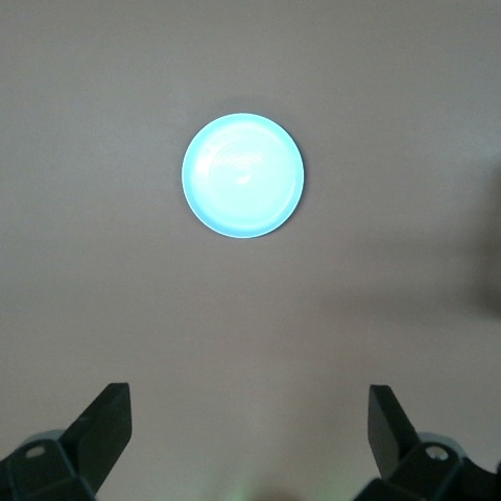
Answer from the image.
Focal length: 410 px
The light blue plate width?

0.184 m, roughly.

